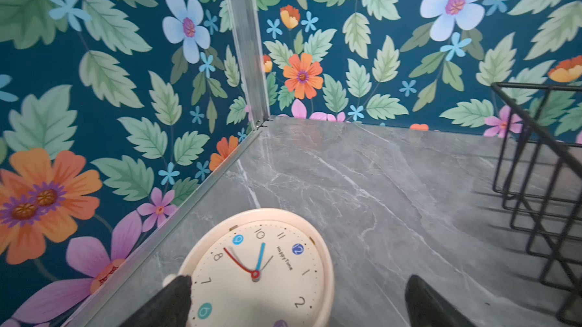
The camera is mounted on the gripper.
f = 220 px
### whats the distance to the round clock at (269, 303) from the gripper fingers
approximately 8.3 cm

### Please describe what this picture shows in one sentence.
A round, pale clock with a red hand and a blue hand lies on a grey marbled surface near a black wire basket, with colourful floral-patterned walls behind, and two dark, blurred gripper tips are visible at the bottom edge.

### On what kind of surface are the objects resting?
A grey marbled surface

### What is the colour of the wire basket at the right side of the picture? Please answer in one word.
Black

